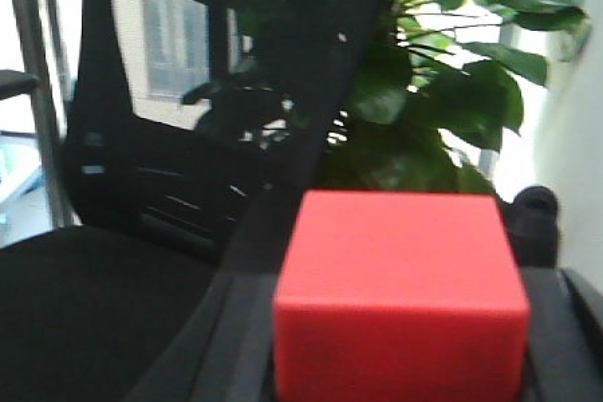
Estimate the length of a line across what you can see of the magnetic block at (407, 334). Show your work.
True size ≈ 3.0 cm
Opposite edges: (275, 334), (525, 334)
Size in the image = 525 − 275 = 250 px
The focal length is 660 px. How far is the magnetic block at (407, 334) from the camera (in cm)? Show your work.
Depth = focal length × true size / size in the image = 660 × 3.0 / 250 = 7.9 cm
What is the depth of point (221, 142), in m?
0.92
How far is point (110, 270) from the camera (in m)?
0.97
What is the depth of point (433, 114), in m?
1.00
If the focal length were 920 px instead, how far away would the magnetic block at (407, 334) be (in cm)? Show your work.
Depth = focal length × true size / size in the image = 920 × 3.0 / 250 = 11.0 cm
